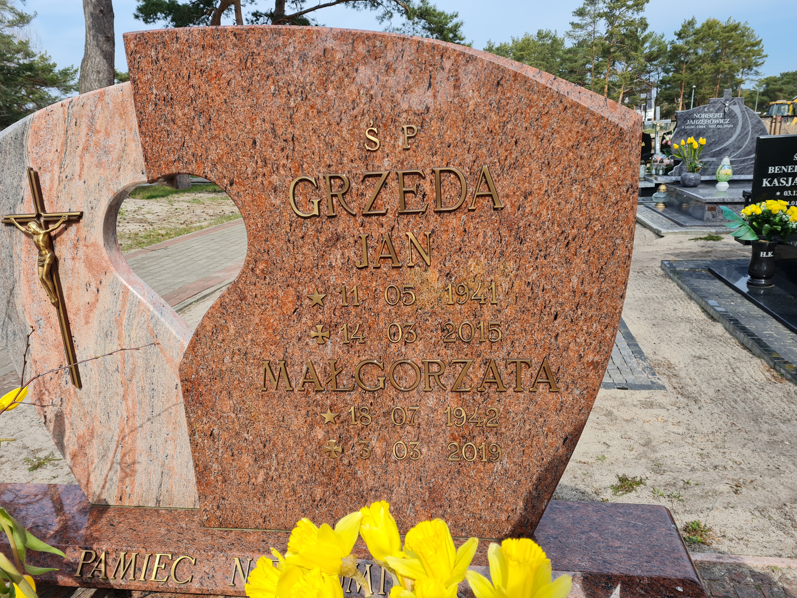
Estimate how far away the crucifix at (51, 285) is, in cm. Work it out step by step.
Edge pixels: (28, 168), (78, 388)
Physical size ≈ 37.2 cm
Size in the image = √((78 - 28)² + (388 - 168)²) = 226 px
Focal length ≈ 600 px
Distance from the camera = focal length × physical size / size in the image = 600 × 37.2 / 226 = 98.8 cm
